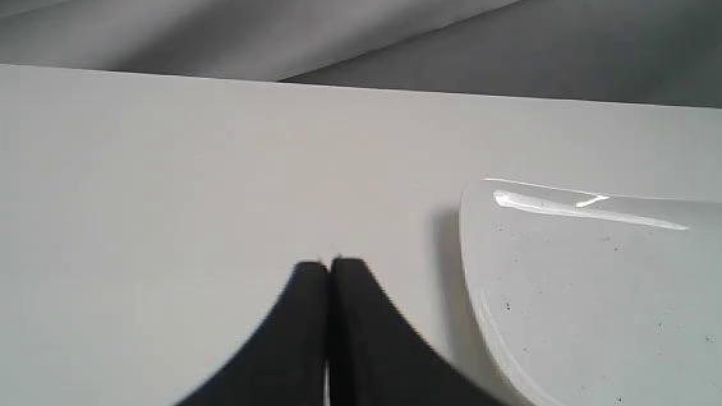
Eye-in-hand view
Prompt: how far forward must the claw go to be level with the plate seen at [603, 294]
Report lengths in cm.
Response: 25.6 centimeters

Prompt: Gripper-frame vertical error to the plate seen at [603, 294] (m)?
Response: Down by 0.153 meters

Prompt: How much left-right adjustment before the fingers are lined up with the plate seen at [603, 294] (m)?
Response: Right by 0.180 meters

